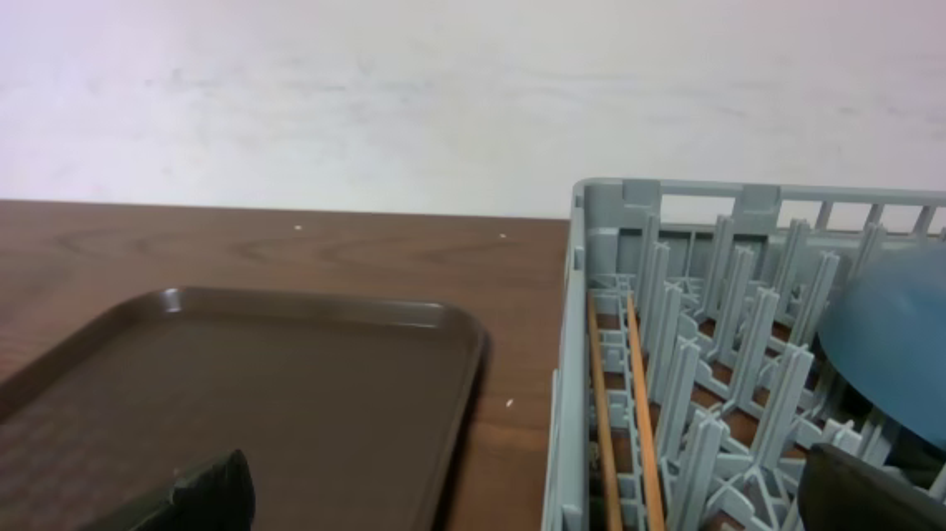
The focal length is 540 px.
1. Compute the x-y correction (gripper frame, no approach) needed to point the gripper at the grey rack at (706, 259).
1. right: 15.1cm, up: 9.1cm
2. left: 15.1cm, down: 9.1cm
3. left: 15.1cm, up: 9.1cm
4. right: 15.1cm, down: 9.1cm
4.
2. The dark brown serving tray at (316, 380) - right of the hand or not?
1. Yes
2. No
2.
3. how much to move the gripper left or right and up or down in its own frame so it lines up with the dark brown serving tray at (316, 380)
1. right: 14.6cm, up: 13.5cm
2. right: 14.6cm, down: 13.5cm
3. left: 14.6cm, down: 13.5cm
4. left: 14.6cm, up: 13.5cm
3.
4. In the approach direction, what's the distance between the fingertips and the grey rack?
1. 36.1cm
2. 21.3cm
1.
